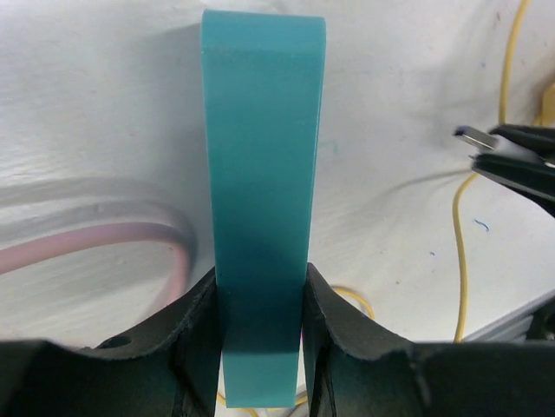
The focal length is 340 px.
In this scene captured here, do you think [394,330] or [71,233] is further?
[394,330]

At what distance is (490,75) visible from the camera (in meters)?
0.173

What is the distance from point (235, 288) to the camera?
0.116m

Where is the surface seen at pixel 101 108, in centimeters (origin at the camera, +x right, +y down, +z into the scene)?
(-6.1, -3.5, 11.3)

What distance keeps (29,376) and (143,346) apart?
1.46 inches

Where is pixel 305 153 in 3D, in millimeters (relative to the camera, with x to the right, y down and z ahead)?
(6, -16, 95)

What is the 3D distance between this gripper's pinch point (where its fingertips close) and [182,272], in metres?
0.039

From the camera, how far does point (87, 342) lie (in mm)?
154

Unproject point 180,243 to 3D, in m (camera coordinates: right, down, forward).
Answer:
(-0.045, 0.014, 0.149)

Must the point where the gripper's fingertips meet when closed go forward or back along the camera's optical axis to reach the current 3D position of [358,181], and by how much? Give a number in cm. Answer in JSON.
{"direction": "forward", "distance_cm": 2.3}

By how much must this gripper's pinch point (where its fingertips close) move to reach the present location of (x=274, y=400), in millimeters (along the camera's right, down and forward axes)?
(4, 59, 1)

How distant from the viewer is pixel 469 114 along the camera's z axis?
18.0 cm

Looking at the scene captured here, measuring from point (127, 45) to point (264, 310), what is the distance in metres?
0.100

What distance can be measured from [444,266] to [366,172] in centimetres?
11.4

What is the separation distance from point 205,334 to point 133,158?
7.2 centimetres

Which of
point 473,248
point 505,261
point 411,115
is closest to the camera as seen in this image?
point 411,115

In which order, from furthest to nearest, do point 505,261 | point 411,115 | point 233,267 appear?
point 505,261 → point 411,115 → point 233,267

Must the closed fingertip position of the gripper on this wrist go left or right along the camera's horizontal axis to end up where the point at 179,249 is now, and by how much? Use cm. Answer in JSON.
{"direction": "left", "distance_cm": 3.8}

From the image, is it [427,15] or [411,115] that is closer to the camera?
[427,15]

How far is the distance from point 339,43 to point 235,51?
0.069 metres

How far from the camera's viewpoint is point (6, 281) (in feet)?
0.420

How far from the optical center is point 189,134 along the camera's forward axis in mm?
129

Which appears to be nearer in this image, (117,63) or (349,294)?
(117,63)

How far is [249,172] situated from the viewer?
3.79 inches

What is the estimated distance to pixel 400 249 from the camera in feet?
0.687

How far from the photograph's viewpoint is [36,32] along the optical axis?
98 mm
